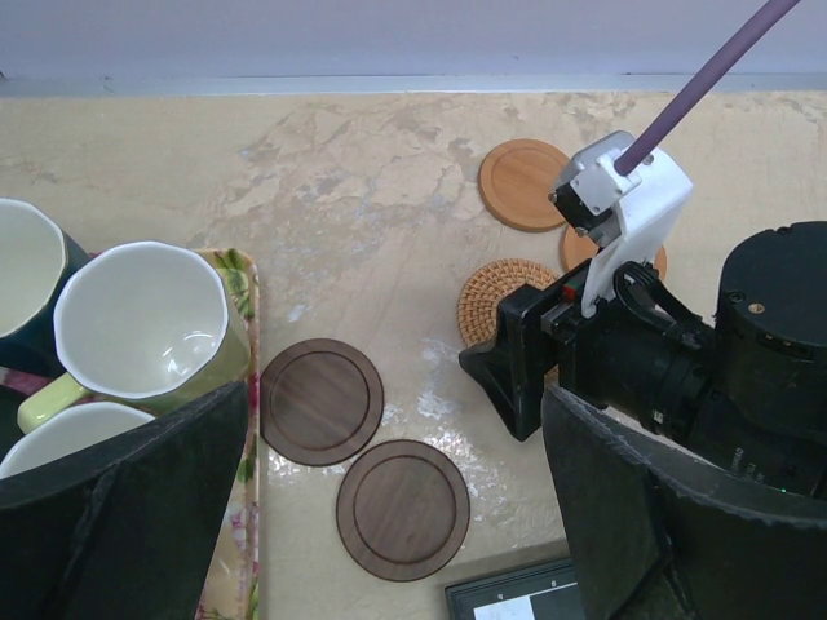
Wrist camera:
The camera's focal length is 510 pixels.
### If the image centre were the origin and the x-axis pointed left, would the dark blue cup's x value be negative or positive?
Positive.

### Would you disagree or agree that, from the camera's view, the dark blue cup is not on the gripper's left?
Disagree.

